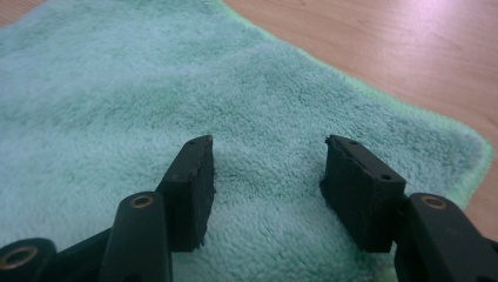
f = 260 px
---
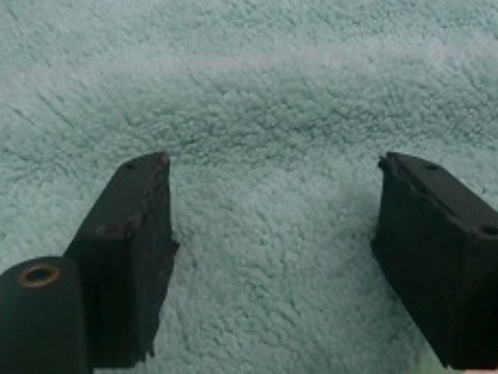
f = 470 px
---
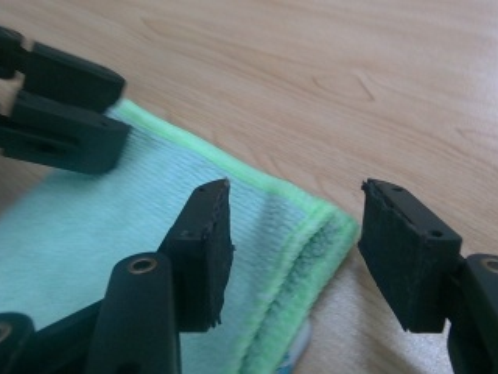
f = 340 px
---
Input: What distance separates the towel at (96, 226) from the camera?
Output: about 12.4 cm
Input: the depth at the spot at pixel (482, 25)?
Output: about 16.4 cm
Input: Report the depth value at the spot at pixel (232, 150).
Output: about 15.1 cm
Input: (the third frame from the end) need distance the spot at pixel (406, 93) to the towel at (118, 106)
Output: about 14.4 cm
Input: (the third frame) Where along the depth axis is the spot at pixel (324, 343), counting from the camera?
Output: about 10.5 cm
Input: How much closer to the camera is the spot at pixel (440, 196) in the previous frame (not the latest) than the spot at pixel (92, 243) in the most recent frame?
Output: 4.0 cm
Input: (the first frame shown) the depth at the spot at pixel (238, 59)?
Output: about 13.8 cm
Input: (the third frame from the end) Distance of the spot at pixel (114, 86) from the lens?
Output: about 12.4 cm
